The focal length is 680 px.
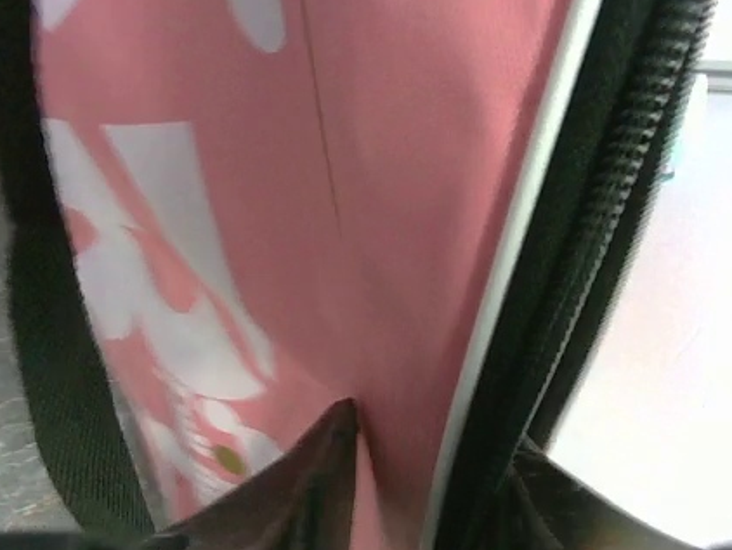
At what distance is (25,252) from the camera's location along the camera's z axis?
0.238 m

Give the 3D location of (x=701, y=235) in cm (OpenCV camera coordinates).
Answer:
(39.6, -4.8, 77.4)

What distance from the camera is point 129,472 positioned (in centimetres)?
27.3

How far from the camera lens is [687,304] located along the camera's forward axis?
77.1cm

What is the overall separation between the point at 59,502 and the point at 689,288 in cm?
71.6

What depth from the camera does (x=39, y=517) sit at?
25.8cm

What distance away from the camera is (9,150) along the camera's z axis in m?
0.218

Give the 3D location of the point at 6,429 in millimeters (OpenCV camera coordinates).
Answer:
(-125, 54, 242)

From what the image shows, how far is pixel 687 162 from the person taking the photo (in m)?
0.794

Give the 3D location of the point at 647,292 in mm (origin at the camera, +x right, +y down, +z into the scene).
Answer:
(340, 20, 795)

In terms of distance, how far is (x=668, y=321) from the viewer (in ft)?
2.556

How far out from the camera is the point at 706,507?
0.735 meters

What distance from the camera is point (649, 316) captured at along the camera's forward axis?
0.790 meters

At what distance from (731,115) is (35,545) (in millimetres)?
887
